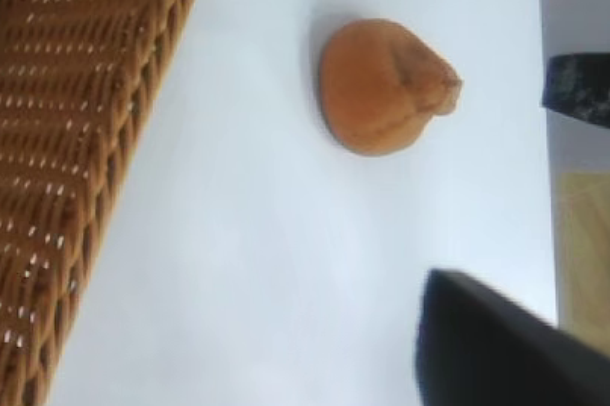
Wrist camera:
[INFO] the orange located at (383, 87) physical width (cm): 7.3
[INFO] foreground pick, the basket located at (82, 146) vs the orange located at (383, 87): basket
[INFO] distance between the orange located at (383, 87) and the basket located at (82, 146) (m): 0.251
